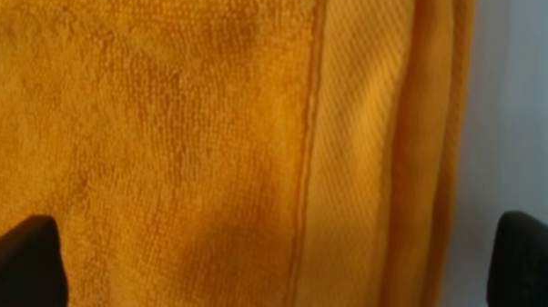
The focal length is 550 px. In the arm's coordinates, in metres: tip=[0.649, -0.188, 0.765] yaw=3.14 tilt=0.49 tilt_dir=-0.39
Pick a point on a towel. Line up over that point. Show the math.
Towel: at (217, 59)
Going straight down, the gripper lands at: (281, 216)
Error right in the image ~ -0.017 m
Error up in the image ~ 0.034 m
Image right, in the arm's axes = (cos(yaw), sin(yaw)) = (cos(3.14), sin(3.14)) = (-1.000, 0.002)
Image up, in the arm's axes = (-sin(yaw), cos(yaw)) = (-0.002, -1.000)
Move = error right * image right + error up * image up = -0.017 * (-1.000, 0.002) + 0.034 * (-0.002, -1.000) = (0.017, -0.034) m
New position = tip + move = (0.649, -0.188) + (0.017, -0.034) = (0.666, -0.222) m
Distance to move = sqrt(0.017**2 + (-0.034)**2) = 0.038 m
Lined up before moving (within 0.02 m)? 0.038 >= 0.02, so no
